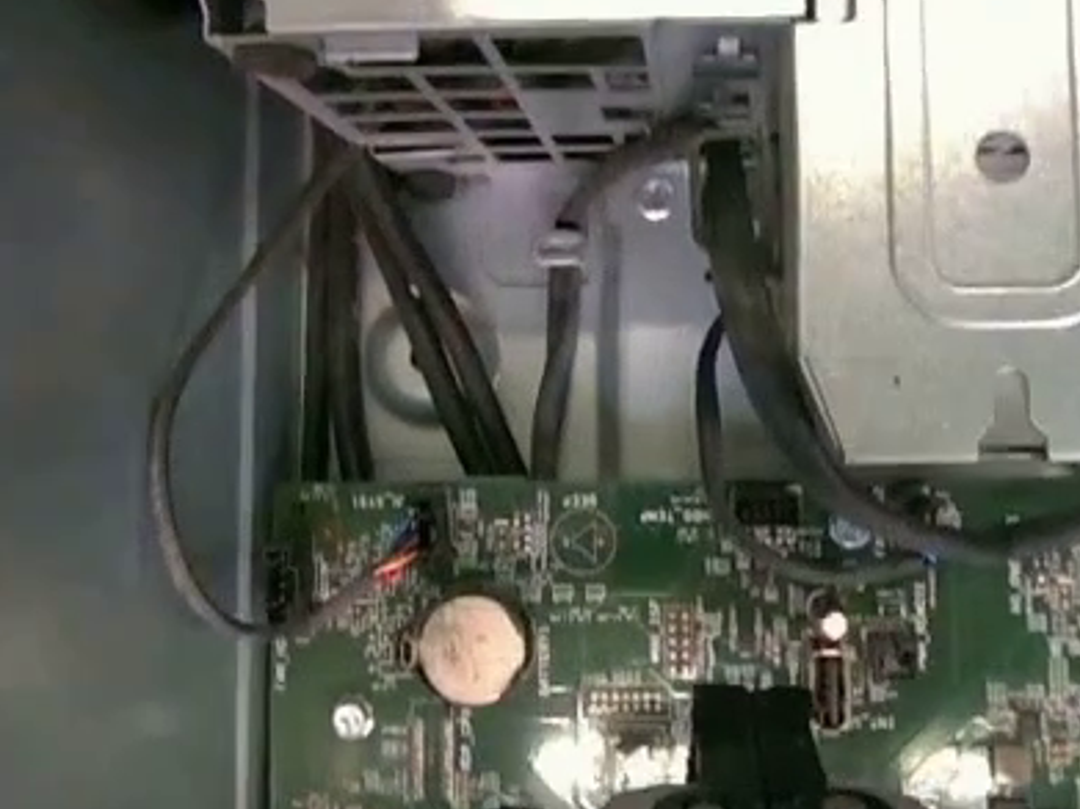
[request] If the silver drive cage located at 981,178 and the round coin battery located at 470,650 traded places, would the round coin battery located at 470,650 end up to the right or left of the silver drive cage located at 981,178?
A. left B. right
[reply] B
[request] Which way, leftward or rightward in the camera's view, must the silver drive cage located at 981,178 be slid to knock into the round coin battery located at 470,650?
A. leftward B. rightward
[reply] A
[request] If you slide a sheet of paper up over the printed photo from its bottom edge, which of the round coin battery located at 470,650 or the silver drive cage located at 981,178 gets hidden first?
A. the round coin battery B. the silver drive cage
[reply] A
